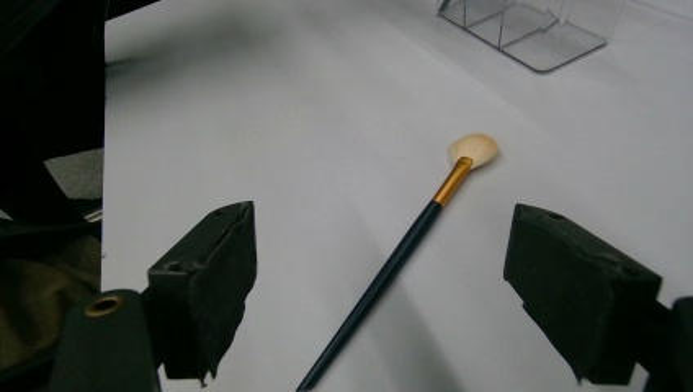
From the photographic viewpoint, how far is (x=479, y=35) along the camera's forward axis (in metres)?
0.274

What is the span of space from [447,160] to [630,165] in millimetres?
90

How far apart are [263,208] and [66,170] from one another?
154.9 cm

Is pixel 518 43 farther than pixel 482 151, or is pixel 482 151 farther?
pixel 518 43

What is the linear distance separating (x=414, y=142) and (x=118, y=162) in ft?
0.746

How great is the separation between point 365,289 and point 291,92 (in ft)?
0.595

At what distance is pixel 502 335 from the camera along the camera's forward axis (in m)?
0.143

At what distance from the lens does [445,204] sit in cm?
18.5

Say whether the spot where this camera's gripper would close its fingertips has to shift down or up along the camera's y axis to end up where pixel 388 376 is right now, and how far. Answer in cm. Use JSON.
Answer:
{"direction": "down", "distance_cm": 6.6}

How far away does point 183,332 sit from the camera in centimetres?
6.5

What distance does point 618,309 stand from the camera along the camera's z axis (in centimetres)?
6.2

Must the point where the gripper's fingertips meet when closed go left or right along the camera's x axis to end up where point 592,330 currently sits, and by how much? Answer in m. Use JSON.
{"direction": "right", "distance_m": 0.037}

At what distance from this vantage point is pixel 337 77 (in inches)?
11.21

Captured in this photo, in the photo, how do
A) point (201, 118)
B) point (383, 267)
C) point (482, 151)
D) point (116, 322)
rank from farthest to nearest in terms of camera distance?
point (201, 118) > point (482, 151) > point (383, 267) > point (116, 322)

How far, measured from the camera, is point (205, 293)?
6.7 cm

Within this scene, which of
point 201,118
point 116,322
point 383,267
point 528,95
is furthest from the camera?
point 201,118

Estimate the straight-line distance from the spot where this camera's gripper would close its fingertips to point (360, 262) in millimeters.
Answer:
70

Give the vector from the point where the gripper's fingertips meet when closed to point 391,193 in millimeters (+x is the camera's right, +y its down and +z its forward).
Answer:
(17, -8, 88)

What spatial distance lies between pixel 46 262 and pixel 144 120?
0.160 metres

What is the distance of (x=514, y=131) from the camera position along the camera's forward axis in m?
0.210

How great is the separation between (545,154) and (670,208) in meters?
0.059

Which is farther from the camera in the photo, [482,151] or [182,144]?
[182,144]

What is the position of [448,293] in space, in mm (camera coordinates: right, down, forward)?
(46, 43, 158)

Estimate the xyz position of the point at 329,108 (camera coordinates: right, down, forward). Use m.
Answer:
(-0.012, -0.064, 0.262)

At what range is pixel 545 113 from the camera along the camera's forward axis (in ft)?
0.699

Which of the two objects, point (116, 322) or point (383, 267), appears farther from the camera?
point (383, 267)

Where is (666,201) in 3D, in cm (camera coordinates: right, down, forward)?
(14.7, 0.3, 16.3)
